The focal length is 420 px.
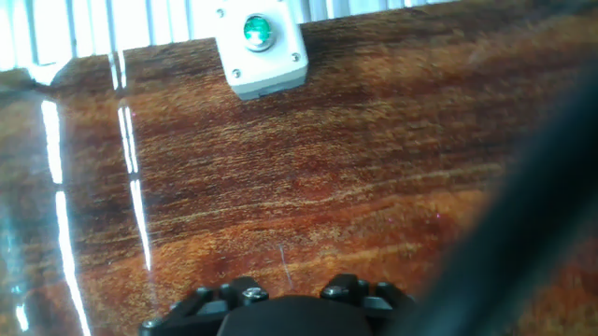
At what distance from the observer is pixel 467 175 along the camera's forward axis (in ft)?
1.415

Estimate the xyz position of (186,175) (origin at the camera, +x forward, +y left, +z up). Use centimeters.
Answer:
(42.6, 11.6, -1.2)

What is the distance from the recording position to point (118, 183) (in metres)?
0.423

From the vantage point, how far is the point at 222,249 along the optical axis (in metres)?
0.424

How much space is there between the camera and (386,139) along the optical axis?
16.95 inches

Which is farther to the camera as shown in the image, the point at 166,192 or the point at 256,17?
the point at 166,192

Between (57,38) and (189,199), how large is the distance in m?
0.209

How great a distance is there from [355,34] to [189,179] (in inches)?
8.87

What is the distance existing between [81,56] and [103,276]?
221mm

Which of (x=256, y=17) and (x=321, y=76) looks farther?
(x=321, y=76)

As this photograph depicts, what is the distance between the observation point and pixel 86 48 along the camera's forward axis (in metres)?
0.427

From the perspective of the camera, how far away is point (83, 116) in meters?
0.424

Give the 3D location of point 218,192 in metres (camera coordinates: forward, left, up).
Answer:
(0.426, 0.085, -0.029)

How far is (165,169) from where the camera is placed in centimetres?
42.5

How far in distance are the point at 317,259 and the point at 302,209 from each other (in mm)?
52

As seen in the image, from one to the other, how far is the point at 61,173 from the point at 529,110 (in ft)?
1.566

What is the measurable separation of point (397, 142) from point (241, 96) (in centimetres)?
16.3

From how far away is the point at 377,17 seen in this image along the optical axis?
1.426 ft

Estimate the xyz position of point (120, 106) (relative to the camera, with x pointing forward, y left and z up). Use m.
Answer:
(0.425, 0.182, 0.058)

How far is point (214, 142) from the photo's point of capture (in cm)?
42.8
